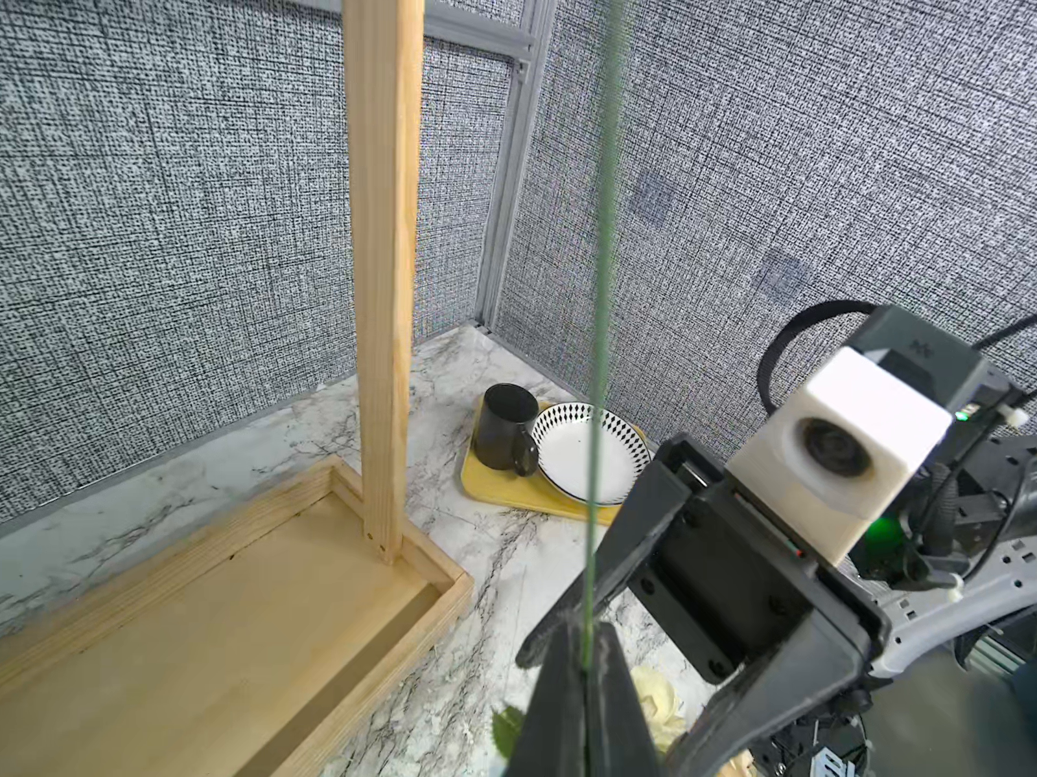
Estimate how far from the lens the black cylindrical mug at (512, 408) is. 62.5 centimetres
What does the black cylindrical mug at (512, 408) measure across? 7.5 centimetres
